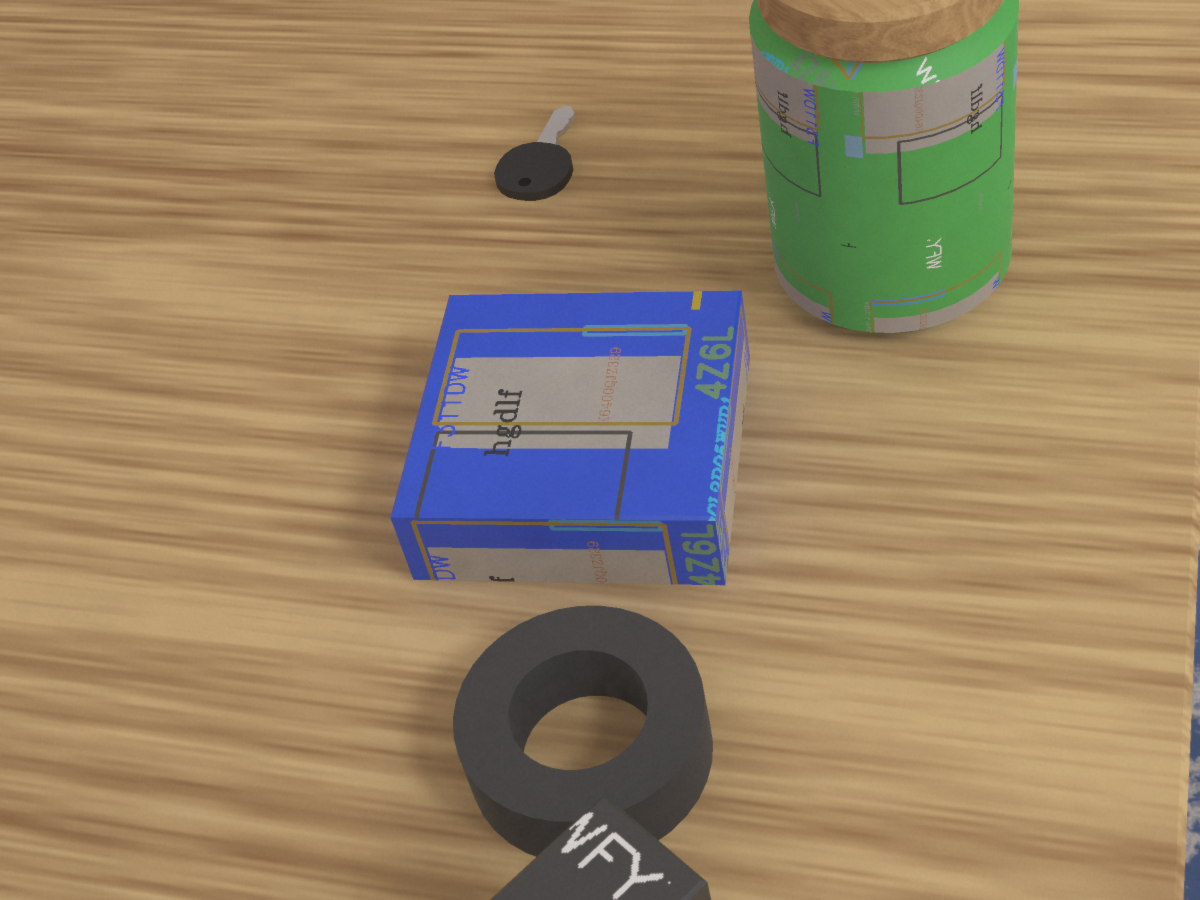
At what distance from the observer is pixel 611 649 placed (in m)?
0.42

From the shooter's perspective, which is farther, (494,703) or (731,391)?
(731,391)

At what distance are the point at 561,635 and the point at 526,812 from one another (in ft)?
0.15

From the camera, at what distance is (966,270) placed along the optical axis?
0.48 meters

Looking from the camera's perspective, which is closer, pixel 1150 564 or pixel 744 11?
pixel 1150 564

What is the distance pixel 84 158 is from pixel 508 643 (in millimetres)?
278

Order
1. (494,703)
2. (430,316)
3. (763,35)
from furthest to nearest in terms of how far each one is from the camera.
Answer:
(430,316), (763,35), (494,703)

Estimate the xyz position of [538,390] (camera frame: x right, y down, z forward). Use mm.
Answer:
(-16, -15, 464)

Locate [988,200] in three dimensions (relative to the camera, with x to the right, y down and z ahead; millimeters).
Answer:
(100, -64, 465)

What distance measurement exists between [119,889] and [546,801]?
0.345ft

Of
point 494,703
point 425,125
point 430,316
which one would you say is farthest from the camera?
point 425,125

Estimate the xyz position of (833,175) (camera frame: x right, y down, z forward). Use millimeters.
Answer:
(59, -69, 452)

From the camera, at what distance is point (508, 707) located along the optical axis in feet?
1.34

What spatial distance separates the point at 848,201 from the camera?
1.497 ft

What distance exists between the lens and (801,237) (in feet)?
1.57

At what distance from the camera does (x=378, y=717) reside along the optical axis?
17.19 inches

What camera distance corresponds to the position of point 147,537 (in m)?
0.49

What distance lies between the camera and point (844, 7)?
418 millimetres

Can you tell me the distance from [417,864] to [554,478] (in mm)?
98

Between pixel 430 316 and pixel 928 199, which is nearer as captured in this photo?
pixel 928 199

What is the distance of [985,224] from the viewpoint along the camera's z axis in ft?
1.54

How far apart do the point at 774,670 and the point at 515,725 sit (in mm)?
63
